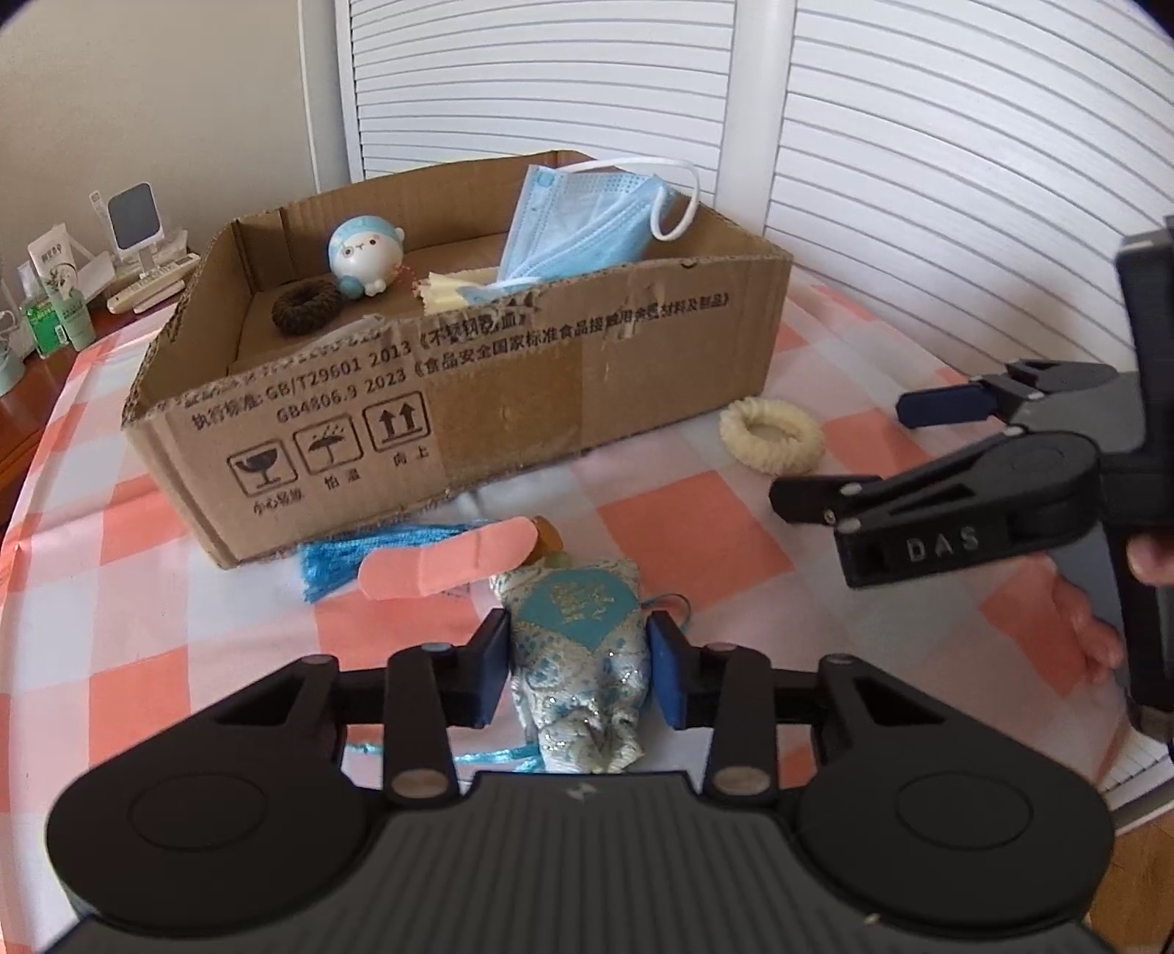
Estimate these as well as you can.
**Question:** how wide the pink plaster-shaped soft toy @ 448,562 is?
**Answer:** about 1.6 centimeters

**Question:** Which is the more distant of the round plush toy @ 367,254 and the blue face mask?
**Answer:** the round plush toy

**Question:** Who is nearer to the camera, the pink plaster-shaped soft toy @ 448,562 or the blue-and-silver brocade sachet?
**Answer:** the blue-and-silver brocade sachet

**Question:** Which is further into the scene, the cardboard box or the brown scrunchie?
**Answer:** the brown scrunchie

